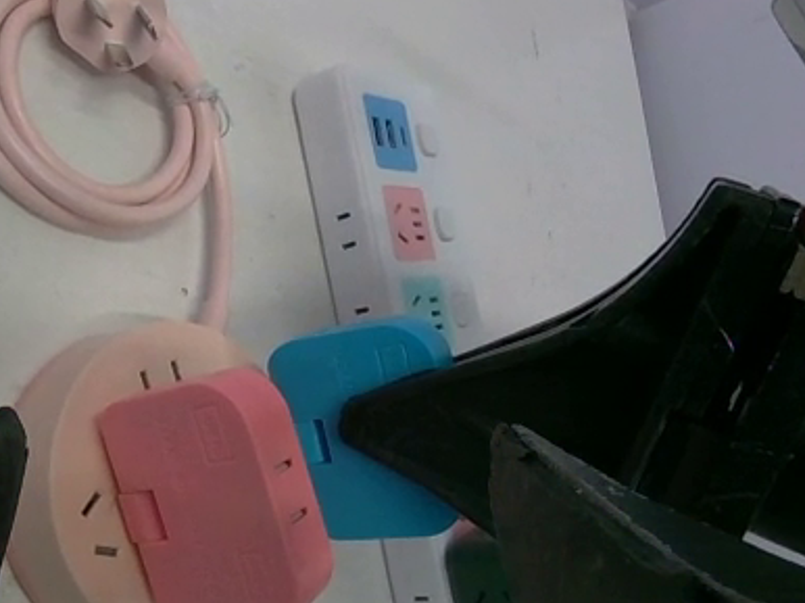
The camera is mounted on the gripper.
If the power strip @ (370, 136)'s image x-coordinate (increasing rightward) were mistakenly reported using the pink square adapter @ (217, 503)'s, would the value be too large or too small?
too small
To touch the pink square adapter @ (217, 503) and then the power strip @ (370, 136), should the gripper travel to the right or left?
right
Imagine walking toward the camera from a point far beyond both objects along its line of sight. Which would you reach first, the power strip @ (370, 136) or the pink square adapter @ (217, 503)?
the power strip
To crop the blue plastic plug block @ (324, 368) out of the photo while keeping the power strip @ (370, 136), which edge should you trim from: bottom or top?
bottom
